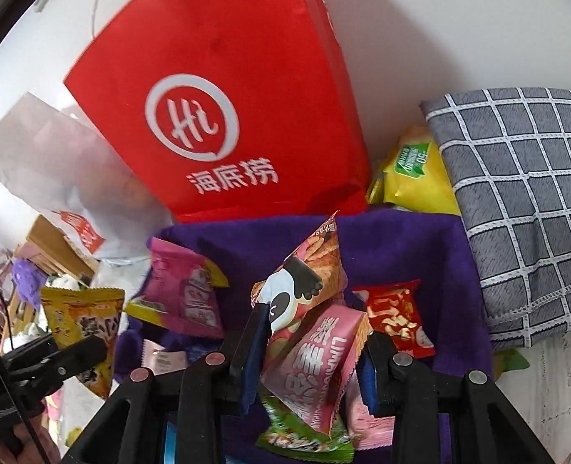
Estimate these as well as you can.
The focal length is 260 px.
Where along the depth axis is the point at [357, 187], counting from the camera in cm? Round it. I'd estimate 21 centimetres.
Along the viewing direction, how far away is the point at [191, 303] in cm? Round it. 21 centimetres from the camera.
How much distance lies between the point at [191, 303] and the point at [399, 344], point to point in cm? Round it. Close to 17 centimetres.
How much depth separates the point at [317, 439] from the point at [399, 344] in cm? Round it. Close to 3 centimetres.
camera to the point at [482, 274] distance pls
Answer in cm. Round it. Roughly 14 centimetres.
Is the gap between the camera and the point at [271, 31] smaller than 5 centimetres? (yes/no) no
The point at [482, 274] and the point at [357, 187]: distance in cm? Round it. Roughly 12 centimetres.
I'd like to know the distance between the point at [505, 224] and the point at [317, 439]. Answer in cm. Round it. I get 20 centimetres.
